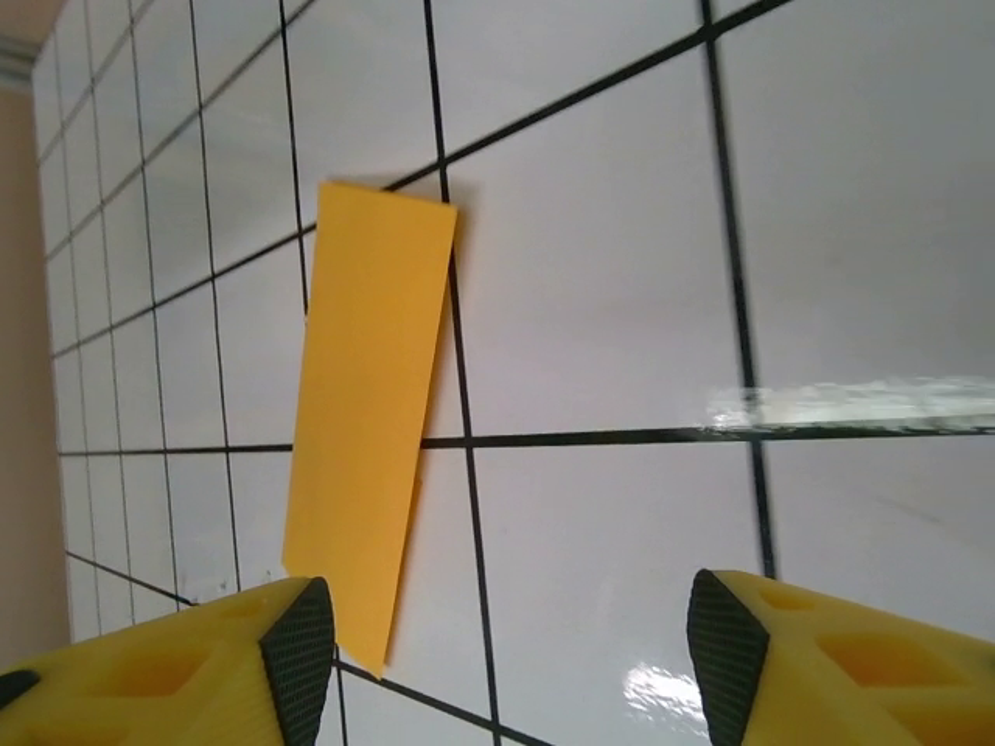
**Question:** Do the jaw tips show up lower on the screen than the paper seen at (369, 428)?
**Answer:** yes

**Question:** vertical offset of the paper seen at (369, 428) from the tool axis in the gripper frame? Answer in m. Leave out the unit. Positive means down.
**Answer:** 0.059

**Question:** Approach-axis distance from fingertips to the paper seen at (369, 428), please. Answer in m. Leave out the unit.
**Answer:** 0.151

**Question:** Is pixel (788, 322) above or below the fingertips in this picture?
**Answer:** above

